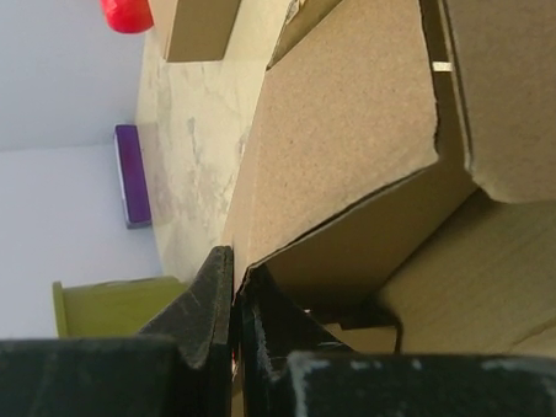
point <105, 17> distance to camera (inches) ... 24.0
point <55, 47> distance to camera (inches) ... 27.0
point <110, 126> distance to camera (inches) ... 35.1
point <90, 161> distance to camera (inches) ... 35.7
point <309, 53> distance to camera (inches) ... 4.5
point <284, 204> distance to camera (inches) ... 4.1
